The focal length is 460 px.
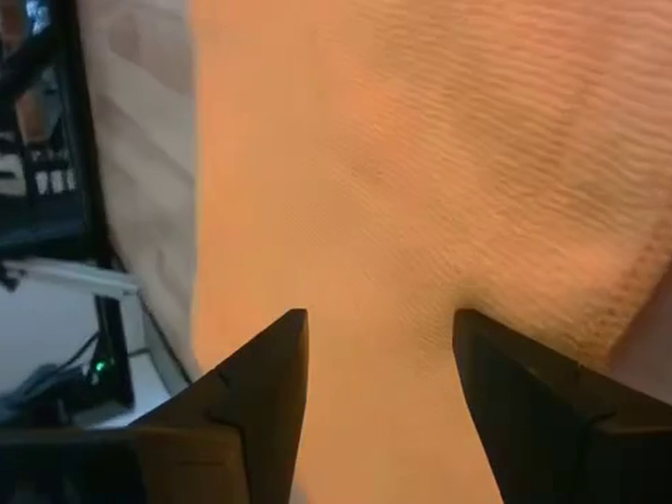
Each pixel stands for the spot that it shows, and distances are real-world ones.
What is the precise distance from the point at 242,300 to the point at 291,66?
12.8 centimetres

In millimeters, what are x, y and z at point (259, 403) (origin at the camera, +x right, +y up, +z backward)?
(-11, -21, -64)

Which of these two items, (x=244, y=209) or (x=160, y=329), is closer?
(x=244, y=209)

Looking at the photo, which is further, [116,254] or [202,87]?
[116,254]

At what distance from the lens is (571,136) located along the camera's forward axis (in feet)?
0.29

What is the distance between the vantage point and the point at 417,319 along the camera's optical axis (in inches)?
5.42

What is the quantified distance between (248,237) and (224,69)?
0.08m

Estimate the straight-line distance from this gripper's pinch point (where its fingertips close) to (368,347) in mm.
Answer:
56

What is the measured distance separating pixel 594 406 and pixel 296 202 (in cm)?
13.7

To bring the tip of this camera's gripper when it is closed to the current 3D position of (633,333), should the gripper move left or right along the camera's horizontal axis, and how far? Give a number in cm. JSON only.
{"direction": "right", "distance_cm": 4.6}

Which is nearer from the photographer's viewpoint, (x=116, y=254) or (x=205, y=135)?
(x=205, y=135)

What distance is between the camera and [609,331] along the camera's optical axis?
9.0 centimetres

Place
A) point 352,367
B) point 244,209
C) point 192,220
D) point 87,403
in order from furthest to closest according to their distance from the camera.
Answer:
point 87,403 → point 192,220 → point 244,209 → point 352,367

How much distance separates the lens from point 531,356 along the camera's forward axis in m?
0.08

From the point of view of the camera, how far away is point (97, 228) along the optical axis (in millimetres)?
546

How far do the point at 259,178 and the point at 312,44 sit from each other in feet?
0.22

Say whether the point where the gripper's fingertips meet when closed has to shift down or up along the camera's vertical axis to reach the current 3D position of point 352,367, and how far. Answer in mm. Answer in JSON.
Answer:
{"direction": "down", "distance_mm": 25}

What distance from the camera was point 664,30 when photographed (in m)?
0.07

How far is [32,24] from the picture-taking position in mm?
444

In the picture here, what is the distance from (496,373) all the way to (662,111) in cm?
5.5

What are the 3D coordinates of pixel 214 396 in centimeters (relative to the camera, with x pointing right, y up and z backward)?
(-1.7, -2.0, -6.4)

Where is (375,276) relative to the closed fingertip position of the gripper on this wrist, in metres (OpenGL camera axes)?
(-0.001, 0.010, -0.042)

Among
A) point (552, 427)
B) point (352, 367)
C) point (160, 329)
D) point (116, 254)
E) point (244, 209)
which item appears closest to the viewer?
point (552, 427)

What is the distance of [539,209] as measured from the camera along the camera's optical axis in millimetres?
97

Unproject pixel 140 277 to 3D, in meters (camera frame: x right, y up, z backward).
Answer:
(-0.194, -0.026, -0.459)

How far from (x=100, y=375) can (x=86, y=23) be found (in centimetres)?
46.2

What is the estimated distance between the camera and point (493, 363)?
0.09 m
